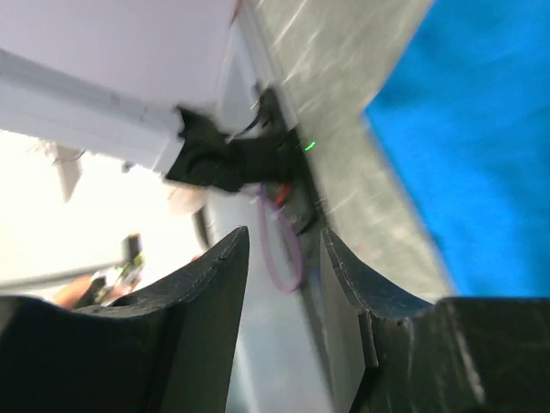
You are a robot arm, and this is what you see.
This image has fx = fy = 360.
For alignment with the cloth located at column 473, row 117, the direction of travel is right.
Depth-wise, along the approach, the cloth located at column 473, row 117 lies in front of the fingers by 9.1 centimeters.
